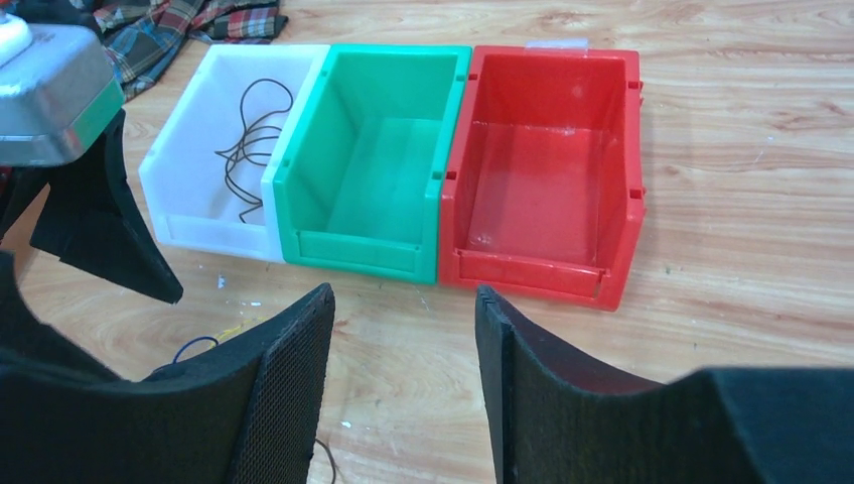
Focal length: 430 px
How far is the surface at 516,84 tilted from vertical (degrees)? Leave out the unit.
2
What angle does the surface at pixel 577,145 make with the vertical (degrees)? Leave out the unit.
89
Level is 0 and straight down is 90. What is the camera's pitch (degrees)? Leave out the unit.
62
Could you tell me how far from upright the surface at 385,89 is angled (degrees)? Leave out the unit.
0
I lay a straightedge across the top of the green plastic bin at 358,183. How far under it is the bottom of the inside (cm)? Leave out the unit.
7.8
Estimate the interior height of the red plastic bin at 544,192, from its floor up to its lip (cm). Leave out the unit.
7.7
